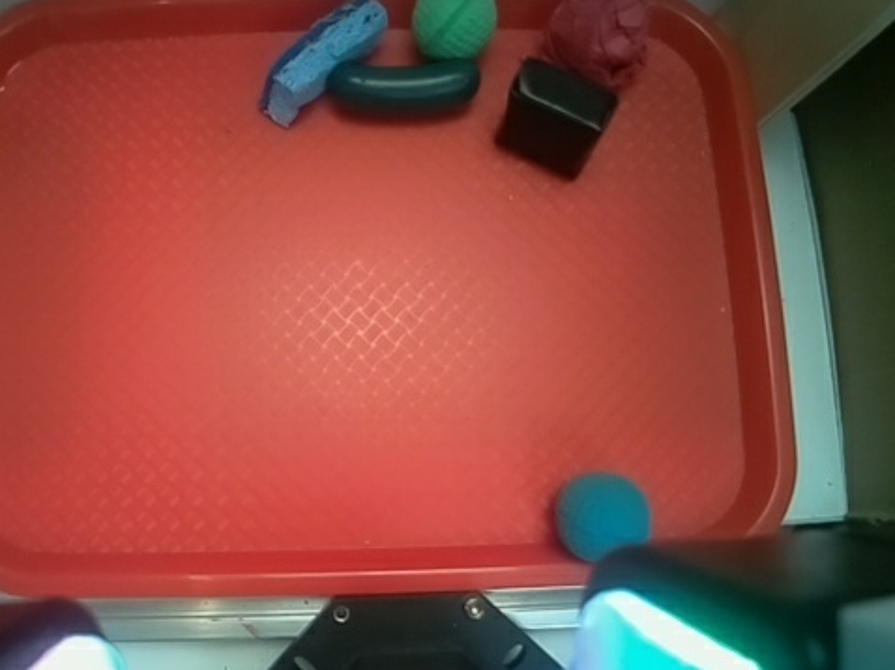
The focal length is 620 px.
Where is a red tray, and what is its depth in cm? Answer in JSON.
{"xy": [354, 543], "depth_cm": 28.8}
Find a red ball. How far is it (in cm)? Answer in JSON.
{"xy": [600, 30], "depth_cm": 27.6}
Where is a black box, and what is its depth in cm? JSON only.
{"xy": [557, 118], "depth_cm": 26.8}
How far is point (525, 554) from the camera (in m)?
0.284
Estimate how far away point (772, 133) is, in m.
0.315
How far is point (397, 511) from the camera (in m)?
0.290
